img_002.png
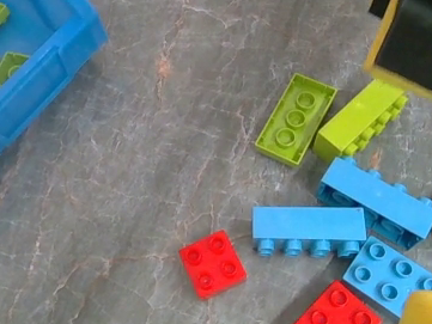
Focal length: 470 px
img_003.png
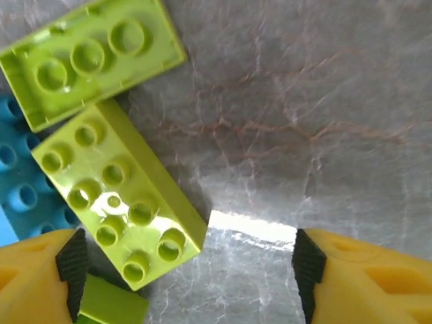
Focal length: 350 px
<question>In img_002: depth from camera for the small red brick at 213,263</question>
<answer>~28.5 centimetres</answer>
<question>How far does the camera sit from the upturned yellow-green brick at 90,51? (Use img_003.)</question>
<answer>~12.4 centimetres</answer>
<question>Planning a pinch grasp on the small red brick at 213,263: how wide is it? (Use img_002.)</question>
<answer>~3.2 centimetres</answer>
